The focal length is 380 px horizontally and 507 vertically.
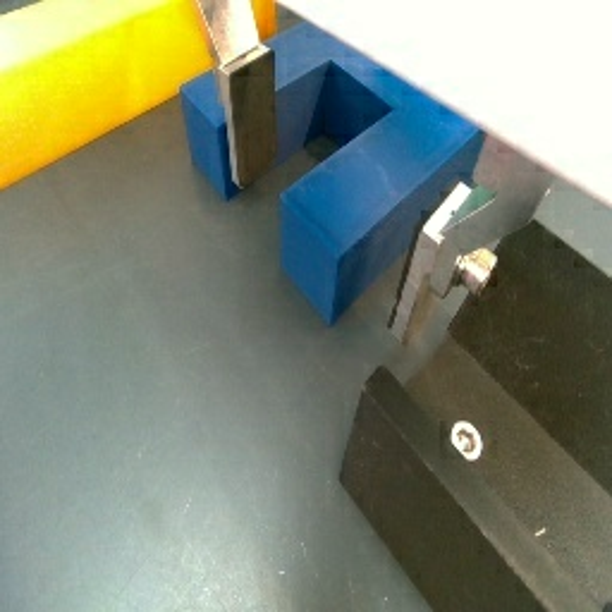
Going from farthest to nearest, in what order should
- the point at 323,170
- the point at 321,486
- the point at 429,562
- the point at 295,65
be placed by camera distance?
1. the point at 295,65
2. the point at 323,170
3. the point at 321,486
4. the point at 429,562

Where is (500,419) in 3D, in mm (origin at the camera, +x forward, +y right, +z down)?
(123, 67, 28)

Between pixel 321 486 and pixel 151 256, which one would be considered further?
pixel 151 256

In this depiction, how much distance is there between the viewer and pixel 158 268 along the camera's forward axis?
0.156m

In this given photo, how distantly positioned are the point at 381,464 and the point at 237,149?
0.402ft

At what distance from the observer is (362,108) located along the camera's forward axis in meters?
0.175

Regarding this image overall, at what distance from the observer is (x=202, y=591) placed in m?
0.104

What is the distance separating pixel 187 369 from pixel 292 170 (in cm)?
9.2

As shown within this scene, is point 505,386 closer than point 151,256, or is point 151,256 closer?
point 505,386

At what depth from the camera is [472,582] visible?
78 millimetres

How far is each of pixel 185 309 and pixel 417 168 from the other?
0.099m

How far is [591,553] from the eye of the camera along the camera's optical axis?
4.15 inches

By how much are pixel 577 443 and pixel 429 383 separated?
0.046 meters

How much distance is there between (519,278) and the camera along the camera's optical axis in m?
0.124

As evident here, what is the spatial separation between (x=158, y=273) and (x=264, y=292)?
44 millimetres

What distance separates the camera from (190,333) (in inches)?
5.60

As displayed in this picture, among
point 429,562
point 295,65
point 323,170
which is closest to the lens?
point 429,562

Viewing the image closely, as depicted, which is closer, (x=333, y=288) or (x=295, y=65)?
(x=333, y=288)

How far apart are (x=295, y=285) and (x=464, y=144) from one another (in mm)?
82

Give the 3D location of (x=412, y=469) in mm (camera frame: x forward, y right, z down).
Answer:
(78, 24, 25)

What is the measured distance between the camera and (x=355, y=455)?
0.324 ft

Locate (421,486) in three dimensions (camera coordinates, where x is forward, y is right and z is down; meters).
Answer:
(0.078, 0.026, 0.028)

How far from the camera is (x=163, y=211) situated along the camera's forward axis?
17.1 cm
